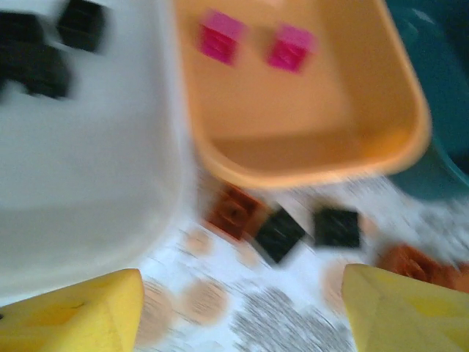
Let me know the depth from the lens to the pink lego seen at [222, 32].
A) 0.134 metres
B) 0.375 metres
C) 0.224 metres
C
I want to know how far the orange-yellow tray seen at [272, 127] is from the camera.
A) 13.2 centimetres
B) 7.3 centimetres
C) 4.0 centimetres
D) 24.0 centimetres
D
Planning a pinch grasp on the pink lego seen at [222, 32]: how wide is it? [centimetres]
3.1 centimetres
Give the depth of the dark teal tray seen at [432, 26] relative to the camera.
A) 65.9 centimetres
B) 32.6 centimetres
B
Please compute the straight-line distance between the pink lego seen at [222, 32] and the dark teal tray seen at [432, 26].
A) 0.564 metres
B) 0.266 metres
B
